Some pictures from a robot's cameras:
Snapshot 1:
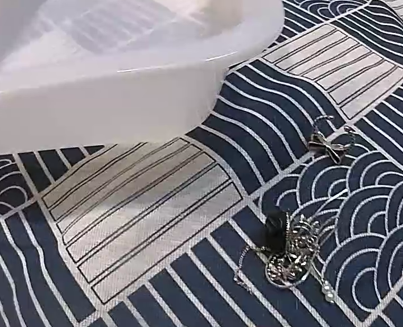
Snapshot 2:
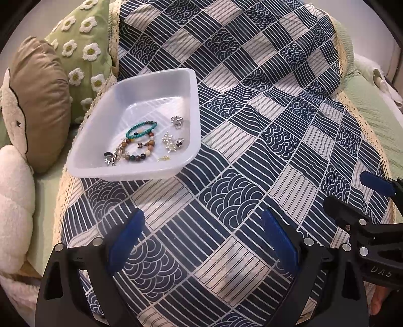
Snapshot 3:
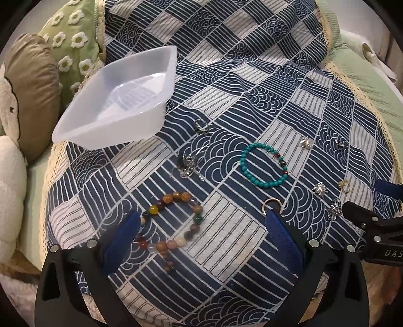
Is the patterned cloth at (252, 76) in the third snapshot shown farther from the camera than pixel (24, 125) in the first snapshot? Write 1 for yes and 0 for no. 1
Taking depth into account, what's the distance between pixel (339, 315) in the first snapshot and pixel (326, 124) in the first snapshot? 9.7 cm.
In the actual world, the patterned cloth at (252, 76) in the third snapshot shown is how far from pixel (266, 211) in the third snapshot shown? 29.0 cm.
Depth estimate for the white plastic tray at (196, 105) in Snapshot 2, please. 21.9 cm.
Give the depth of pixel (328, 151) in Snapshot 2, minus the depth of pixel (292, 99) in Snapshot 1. 5.8 cm.
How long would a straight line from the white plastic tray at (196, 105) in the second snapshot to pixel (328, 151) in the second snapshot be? 28.4 cm.
